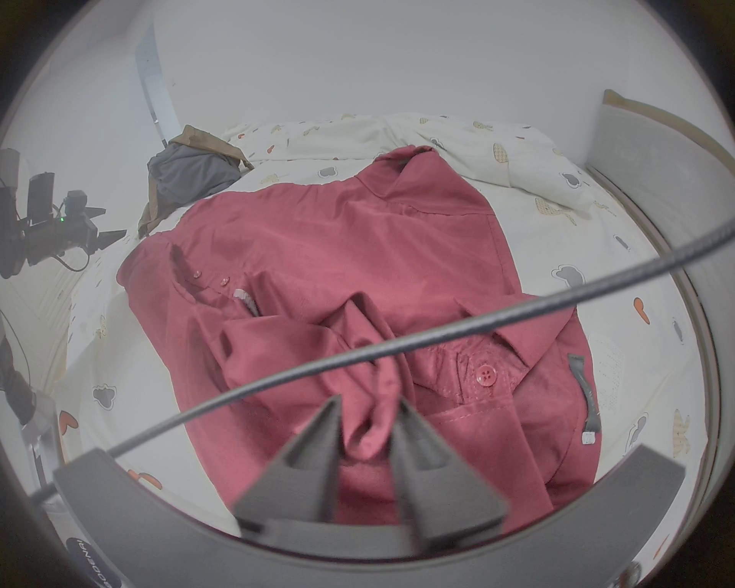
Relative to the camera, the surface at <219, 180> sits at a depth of 45.5 centimeters.
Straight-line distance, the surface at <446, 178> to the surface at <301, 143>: 56.2 centimeters.
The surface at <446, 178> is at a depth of 21.9 centimeters.
